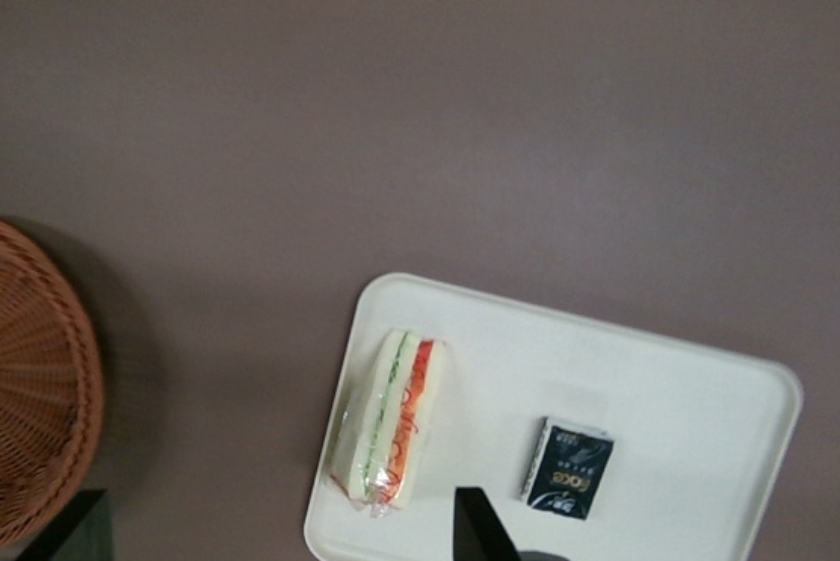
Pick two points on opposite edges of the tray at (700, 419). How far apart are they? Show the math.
Real size: about 38.0 cm
Opposite edges: (331, 411), (761, 514)
Size in the image = sqrt((761 - 331)^2 + (514 - 411)^2) = 442 px
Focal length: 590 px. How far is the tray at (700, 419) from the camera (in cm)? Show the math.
Depth = focal length * real size / size in the image = 590 * 38.0 / 442 = 50.7 cm
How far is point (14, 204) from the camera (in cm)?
49.3
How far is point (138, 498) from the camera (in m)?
0.52
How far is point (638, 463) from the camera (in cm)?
49.8
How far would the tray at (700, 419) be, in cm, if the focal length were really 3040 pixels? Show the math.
Depth = focal length * real size / size in the image = 3040 * 38.0 / 442 = 261.4 cm
